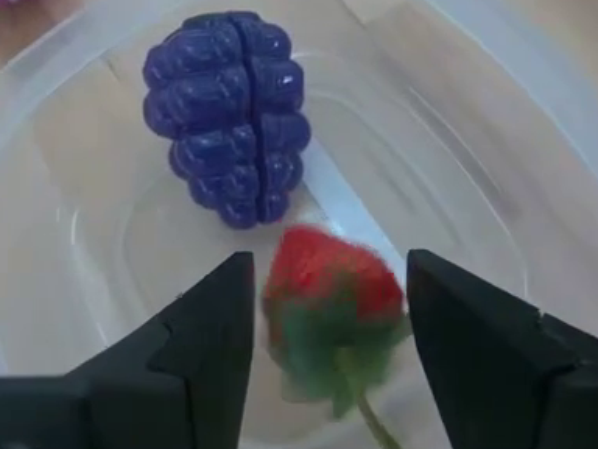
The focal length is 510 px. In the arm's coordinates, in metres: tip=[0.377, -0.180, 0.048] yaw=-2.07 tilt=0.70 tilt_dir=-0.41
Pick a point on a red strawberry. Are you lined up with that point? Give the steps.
Red strawberry: pixel (320, 307)
Where the gripper would land, going straight down: (333, 268)
Gap right in the image ~ -0.002 m
Gap up in the image ~ -0.008 m
Image right, in the arm's axes = (cos(yaw), sin(yaw)) = (cos(-2.07), sin(-2.07)) = (-0.479, -0.878)
Image up, in the arm's axes = (-sin(yaw), cos(yaw)) = (0.878, -0.479)
Move = gap right * image right + gap up * image up = -0.002 * (-0.479, -0.878) + (-0.008) * (0.878, -0.479) = (-0.006, 0.006) m
Goal = tip + move = (0.377, -0.180) + (-0.006, 0.006) = (0.371, -0.174) m
Length of the move = sqrt((-0.006)**2 + 0.006**2) = 0.008 m
Lined up (within 0.02 m)? 0.008 < 0.02, so yes
